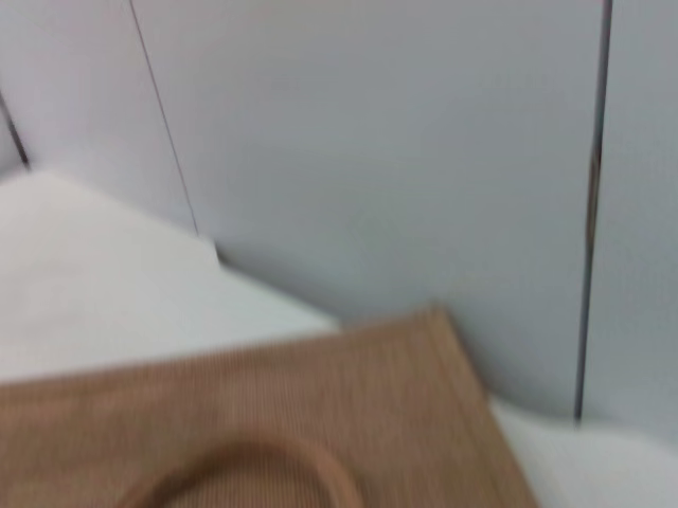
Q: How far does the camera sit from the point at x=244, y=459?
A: I'd say 38.1 cm.
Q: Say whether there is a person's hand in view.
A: No, no hand is visible.
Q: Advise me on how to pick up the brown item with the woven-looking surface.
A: Grip it gently by an edge and lift slowly, since its weight and stiffness aren't clear from this view.
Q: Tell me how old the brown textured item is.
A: I can't tell its age from a photo.
